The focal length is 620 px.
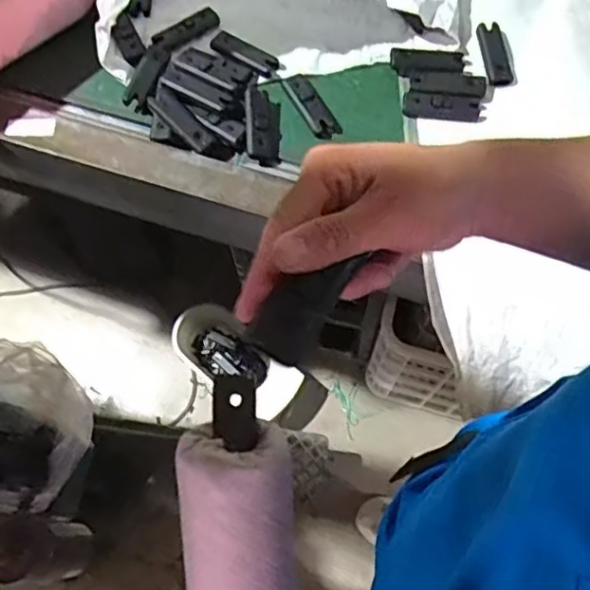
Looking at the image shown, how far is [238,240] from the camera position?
0.680m

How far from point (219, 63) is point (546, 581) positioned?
596 millimetres

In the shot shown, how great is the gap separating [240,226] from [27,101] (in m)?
0.281

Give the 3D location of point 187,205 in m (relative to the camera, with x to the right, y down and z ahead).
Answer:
(-0.112, -0.093, 0.644)

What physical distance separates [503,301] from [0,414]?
0.458 meters

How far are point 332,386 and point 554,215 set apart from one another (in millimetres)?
1118

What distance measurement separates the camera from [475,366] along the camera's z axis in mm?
603

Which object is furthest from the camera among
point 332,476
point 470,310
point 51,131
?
point 332,476

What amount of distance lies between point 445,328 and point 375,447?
84.4 centimetres

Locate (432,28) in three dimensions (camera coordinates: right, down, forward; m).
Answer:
(0.151, -0.294, 0.686)

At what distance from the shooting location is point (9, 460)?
56.4 cm

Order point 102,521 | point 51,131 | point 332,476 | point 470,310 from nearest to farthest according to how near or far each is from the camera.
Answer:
point 470,310 → point 51,131 → point 102,521 → point 332,476

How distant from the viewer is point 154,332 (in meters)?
1.483

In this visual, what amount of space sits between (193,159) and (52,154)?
0.480ft

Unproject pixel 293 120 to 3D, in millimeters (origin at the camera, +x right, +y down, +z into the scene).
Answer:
(-2, -187, 666)

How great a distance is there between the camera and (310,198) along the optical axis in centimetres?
29.8

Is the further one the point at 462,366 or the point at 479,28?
the point at 479,28

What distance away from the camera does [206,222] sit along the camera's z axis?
0.671 meters

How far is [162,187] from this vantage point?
2.065 ft

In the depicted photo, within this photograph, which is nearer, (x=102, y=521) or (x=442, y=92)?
(x=442, y=92)

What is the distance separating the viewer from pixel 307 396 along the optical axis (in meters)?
1.423

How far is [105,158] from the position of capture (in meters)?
0.638

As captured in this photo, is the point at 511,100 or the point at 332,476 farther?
the point at 332,476
